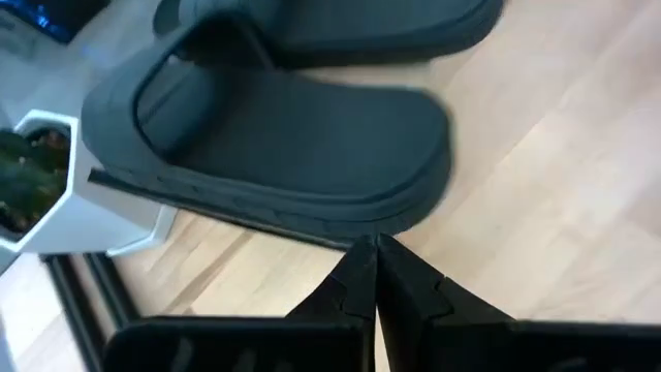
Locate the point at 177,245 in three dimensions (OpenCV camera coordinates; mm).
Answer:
(-189, 67, 403)

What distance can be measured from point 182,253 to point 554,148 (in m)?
0.407

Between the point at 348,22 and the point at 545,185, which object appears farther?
the point at 545,185

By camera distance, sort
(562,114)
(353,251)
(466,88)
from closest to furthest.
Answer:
(353,251)
(562,114)
(466,88)

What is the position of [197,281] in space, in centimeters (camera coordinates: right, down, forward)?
(-15.4, 10.4, 37.8)

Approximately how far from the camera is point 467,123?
0.331 m

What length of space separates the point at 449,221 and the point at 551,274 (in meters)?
0.089

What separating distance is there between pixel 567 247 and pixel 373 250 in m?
0.259

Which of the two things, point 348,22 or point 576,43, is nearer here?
point 348,22

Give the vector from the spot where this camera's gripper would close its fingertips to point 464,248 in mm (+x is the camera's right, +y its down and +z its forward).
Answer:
(106, 33, 188)

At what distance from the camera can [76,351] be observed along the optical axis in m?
0.393

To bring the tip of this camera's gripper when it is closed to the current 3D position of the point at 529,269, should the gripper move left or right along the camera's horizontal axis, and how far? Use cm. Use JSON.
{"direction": "right", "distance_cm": 15.3}

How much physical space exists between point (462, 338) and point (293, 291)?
312mm

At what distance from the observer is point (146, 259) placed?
0.412 meters

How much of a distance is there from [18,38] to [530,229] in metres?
3.268

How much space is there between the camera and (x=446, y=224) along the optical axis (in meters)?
0.308

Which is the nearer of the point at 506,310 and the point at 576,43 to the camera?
the point at 506,310

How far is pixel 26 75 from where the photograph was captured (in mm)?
2263

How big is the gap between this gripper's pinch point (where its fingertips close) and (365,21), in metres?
0.143

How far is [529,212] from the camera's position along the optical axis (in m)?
0.288

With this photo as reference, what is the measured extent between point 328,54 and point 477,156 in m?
0.189

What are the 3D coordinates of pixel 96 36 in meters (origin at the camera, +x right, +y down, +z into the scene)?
(-1.539, -0.994, 2.148)

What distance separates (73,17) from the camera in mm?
2175

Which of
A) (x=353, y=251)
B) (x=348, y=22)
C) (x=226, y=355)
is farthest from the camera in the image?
(x=348, y=22)

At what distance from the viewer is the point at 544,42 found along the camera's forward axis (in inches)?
12.91

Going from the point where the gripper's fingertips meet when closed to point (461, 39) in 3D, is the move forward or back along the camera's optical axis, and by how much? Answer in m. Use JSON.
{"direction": "forward", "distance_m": 0.066}

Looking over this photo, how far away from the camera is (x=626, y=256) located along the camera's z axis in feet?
0.842
